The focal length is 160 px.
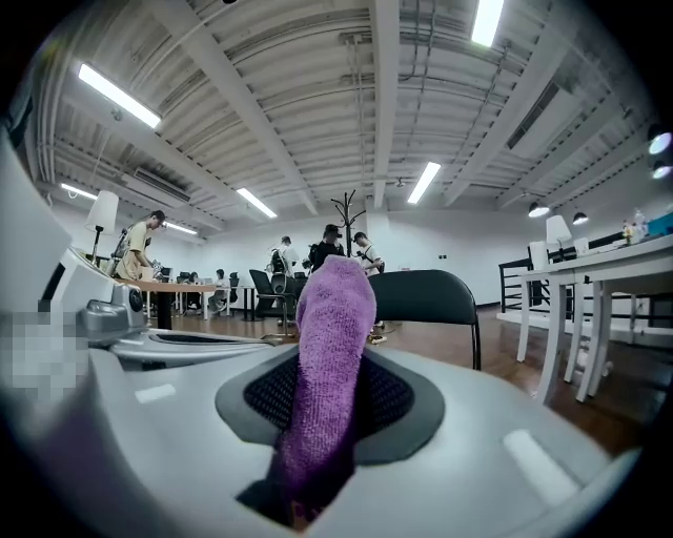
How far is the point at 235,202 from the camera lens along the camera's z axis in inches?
118.04

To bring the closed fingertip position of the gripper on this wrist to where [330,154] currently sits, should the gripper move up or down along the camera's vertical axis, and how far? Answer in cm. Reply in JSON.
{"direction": "up", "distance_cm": 194.1}

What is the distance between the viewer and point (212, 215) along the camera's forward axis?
3.825 meters

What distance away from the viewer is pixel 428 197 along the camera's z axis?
3.506 meters

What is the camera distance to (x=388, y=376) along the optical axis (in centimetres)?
6.2

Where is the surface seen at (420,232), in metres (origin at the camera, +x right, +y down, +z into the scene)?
(2.050, -0.790, 3.490)

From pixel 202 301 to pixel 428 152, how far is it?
18.729 ft

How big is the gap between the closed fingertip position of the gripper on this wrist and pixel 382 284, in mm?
493

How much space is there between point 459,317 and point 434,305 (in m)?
0.080

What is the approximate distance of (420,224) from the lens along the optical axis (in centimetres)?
350.8

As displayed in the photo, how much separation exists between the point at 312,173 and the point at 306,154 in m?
0.494

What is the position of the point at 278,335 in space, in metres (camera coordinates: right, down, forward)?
(-0.841, 1.051, 2.194)

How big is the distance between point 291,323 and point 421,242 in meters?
3.326

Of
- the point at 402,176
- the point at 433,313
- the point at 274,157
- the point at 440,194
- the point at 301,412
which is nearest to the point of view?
the point at 301,412

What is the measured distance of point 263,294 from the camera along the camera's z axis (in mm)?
1883

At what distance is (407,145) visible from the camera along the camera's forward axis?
7.002 feet

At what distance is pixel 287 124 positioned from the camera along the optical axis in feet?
5.680

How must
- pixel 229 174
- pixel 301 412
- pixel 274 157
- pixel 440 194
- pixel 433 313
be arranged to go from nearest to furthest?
pixel 301 412 → pixel 433 313 → pixel 274 157 → pixel 229 174 → pixel 440 194

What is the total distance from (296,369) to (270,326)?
307.9 cm

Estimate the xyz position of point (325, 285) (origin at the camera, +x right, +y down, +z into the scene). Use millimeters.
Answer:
(-5, 12, 96)

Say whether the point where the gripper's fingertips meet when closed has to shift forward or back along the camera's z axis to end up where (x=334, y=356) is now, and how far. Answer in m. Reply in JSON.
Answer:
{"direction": "back", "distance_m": 0.030}

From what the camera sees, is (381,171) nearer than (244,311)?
Yes

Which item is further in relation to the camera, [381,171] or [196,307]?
[196,307]

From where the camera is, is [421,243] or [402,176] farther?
[421,243]

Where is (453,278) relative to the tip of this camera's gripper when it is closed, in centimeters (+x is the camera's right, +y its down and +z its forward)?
(38.4, -1.1, 32.5)

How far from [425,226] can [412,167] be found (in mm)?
1451

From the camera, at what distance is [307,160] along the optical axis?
247.0 cm
